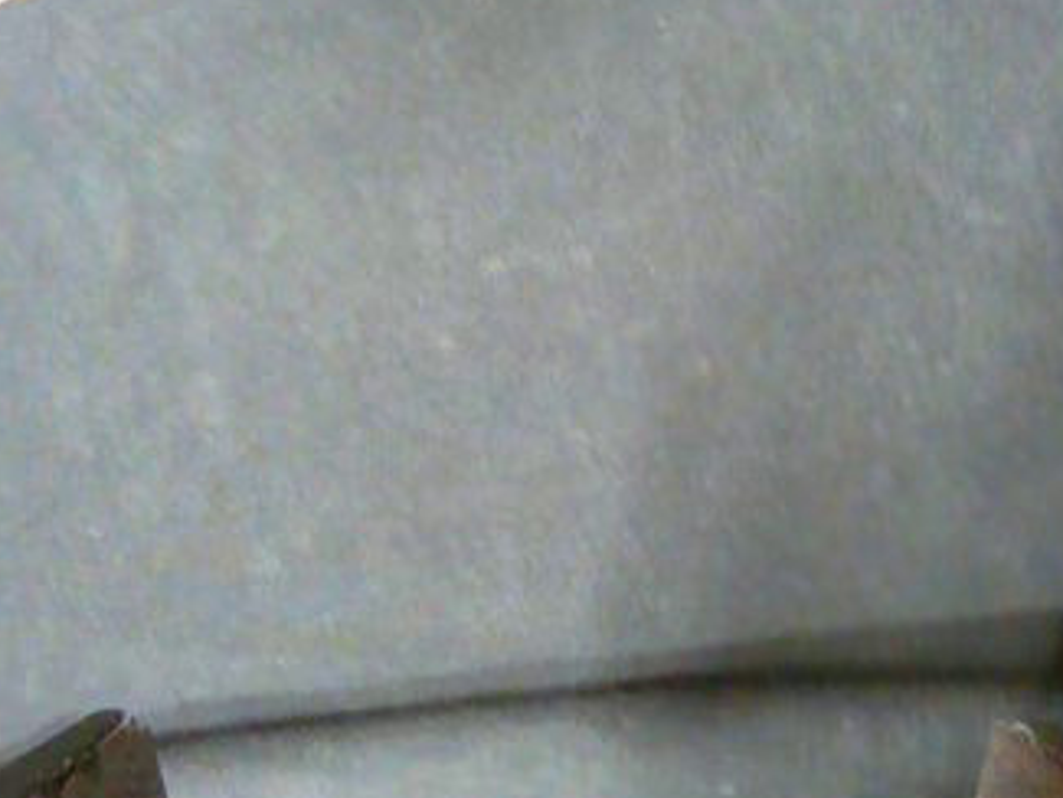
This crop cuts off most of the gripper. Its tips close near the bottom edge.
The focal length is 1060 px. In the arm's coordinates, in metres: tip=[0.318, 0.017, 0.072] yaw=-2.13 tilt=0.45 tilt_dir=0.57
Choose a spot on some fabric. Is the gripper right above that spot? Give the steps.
Fabric: at (701, 240)
Going straight down, the gripper lands at: (772, 498)
Error right in the image ≈ -0.014 m
Error up in the image ≈ 0.040 m
Image right, in the arm's axes = (cos(yaw), sin(yaw)) = (cos(-2.13), sin(-2.13)) = (-0.531, -0.848)
Image up, in the arm's axes = (-sin(yaw), cos(yaw)) = (0.848, -0.531)
Move = error right * image right + error up * image up = -0.014 * (-0.531, -0.848) + 0.040 * (0.848, -0.531) = (0.041, -0.009) m
New position = tip + move = (0.318, 0.017) + (0.041, -0.009) = (0.359, 0.008) m
Length of the move = sqrt(0.041^2 + (-0.009)^2) = 0.042 m
Lined up (within 0.02 m)? 0.042 >= 0.02, so no
